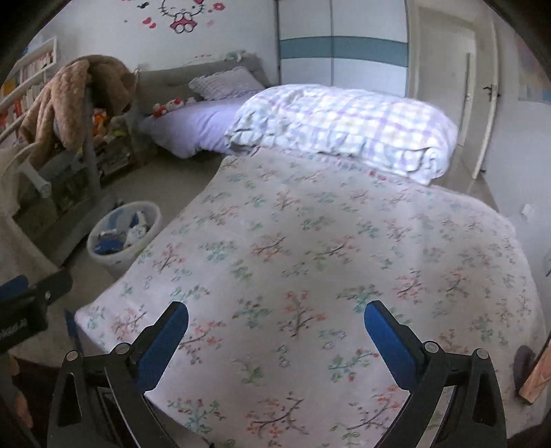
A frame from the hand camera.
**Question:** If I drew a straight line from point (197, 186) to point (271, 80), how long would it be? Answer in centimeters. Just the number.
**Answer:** 214.5

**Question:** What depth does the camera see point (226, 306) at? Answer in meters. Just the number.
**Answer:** 0.227

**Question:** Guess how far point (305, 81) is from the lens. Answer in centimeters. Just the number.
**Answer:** 210.1

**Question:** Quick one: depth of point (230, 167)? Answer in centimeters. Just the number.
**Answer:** 48.8

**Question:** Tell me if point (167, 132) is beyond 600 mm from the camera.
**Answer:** yes

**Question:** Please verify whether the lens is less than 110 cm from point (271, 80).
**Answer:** no

